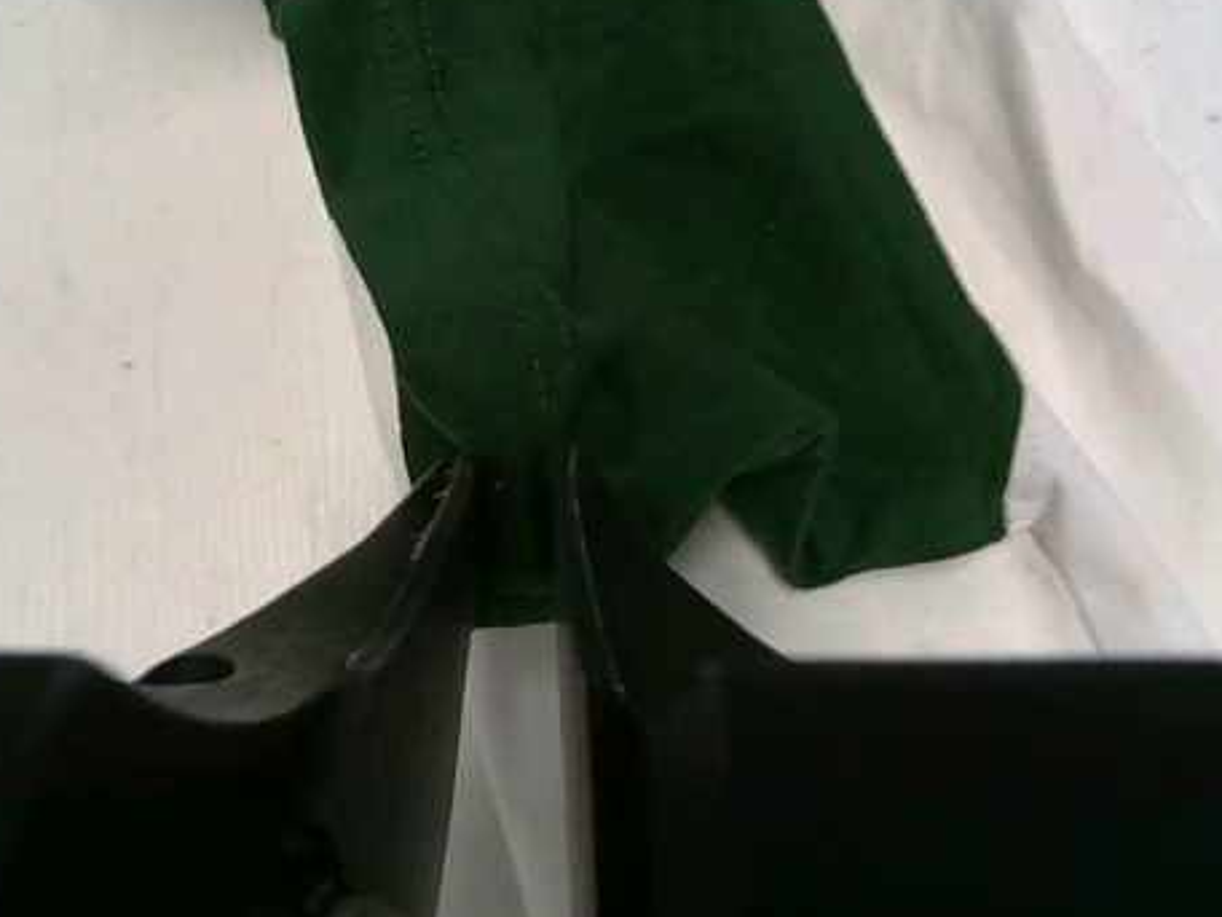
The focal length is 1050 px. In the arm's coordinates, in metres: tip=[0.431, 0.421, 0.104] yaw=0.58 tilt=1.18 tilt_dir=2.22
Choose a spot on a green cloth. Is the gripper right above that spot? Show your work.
Green cloth: at (641, 239)
Spot straight below the gripper: (528, 491)
Offset right in the picture ≈ 0.013 m
Offset up in the picture ≈ 0.060 m
Picture right, in the arm's axes = (cos(yaw), sin(yaw)) = (cos(0.58), sin(0.58)) = (0.836, 0.548)
Picture up, in the arm's axes = (-sin(yaw), cos(yaw)) = (-0.548, 0.836)
Move = offset right × picture right + offset up × picture up = 0.013 × (0.836, 0.548) + 0.060 × (-0.548, 0.836) = (-0.022, 0.057) m
Target = tip + move = (0.431, 0.421) + (-0.022, 0.057) = (0.409, 0.478) m
Length of the move = √((-0.022)² + 0.057²) = 0.061 m
Lined up (within 0.02 m)? 0.061 ≥ 0.02, so no
